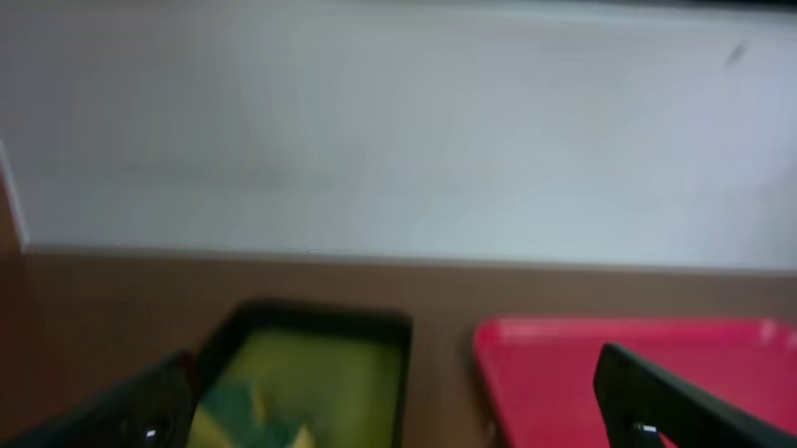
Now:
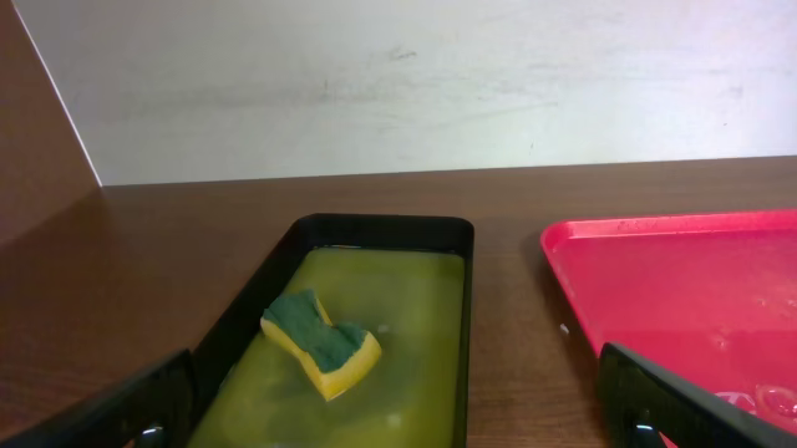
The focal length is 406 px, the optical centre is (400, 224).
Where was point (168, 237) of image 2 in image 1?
[99, 307]
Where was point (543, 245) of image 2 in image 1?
[476, 342]
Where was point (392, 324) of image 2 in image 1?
[327, 419]
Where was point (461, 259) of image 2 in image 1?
[399, 352]
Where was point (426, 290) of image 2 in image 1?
[363, 383]
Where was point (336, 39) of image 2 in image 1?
[300, 129]
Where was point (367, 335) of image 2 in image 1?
[302, 431]
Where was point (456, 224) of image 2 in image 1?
[396, 321]
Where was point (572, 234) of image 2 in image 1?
[503, 332]
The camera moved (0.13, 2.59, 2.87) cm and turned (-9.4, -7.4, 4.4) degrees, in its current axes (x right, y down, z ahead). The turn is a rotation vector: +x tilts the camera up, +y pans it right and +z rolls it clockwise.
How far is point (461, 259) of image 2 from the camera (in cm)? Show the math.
In image 1: (399, 352)
Lens distortion: small
Without the rotation = (399, 352) rotated by (9.4, 7.4, -4.4) degrees = (458, 280)
Parallax in y = 280 - 259 = 21 px
Pixels from centre = 280 - 224 = 56 px
Depth = (focal length × move down - pixels from centre × move ahead) / parallax = (406 × 2.59 - 56 × 2.87) / 21 = (1051.54 - 160.72) / 21 = 890.82 / 21 = 42.4 cm
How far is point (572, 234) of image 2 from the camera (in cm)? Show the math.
In image 1: (503, 332)
Lens distortion: small
Without the rotation = (503, 332) rotated by (9.4, 7.4, -4.4) degrees = (563, 256)
Parallax in y = 256 - 234 = 22 px
Pixels from centre = 256 - 224 = 32 px
Depth = (focal length × move down - pixels from centre × move ahead) / parallax = (406 × 2.59 - 32 × 2.87) / 22 = (1051.54 - 91.84) / 22 = 959.7 / 22 = 43.6 cm
